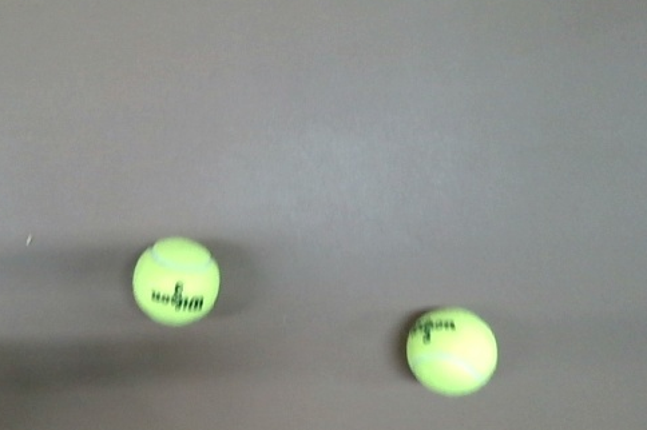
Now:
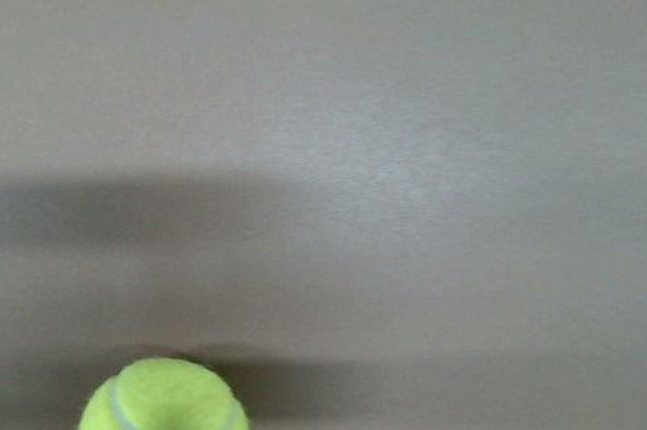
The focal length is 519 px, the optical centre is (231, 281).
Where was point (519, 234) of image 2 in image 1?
[359, 171]
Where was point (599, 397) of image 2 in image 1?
[410, 259]
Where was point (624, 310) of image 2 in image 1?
[418, 211]
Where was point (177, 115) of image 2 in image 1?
[179, 115]
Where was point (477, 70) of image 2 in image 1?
[331, 88]
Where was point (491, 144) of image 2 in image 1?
[341, 125]
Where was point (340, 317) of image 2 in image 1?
[268, 219]
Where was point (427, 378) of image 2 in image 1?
[316, 251]
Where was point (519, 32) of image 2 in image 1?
[350, 69]
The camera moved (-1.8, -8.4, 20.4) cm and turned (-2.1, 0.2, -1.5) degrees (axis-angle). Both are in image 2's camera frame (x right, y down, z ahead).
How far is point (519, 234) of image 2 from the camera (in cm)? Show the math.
In image 1: (359, 171)
Lens distortion: small
With the camera's turn undone = (359, 171) rotated by (2.1, -0.2, 1.5) degrees = (361, 154)
Disparity in x = 361 - 519 = -158 px
Pixels from centre = 361 - 231 = 130 px
Depth = (focal length * move right - pixels from centre * move ahead) / disparity = (519 * (-1.8) - 130 * 20.4) / (-158) = (-934.2 - 2652) / (-158) = -3586.2 / (-158) = 22.7 cm
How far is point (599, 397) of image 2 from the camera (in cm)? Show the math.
In image 1: (410, 259)
Lens distortion: small
With the camera's turn undone = (410, 259) rotated by (2.1, -0.2, 1.5) degrees = (409, 245)
Disparity in x = 409 - 599 = -190 px
Pixels from centre = 409 - 231 = 178 px
Depth = (focal length * move right - pixels from centre * move ahead) / disparity = (519 * (-1.8) - 178 * 20.4) / (-190) = (-934.2 - 3631.2) / (-190) = -4565.4 / (-190) = 24.0 cm
